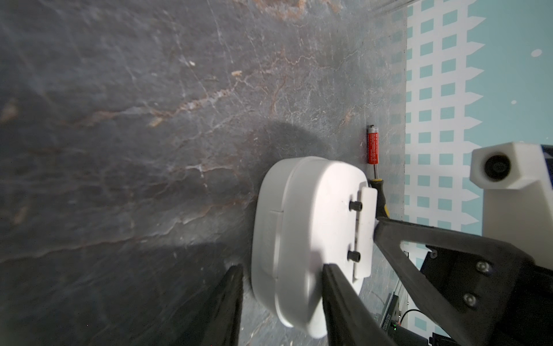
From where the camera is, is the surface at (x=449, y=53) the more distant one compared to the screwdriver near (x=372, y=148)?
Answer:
yes
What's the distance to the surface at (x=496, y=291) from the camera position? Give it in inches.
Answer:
Close to 4.9 inches.
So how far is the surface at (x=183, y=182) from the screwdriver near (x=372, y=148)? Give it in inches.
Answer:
Looks like 10.0 inches.
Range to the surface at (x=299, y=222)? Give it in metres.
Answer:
0.097 metres or so.
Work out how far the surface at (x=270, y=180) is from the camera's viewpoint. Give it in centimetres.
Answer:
11.5 centimetres, roughly.
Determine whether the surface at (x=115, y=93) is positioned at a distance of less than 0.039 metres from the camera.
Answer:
no
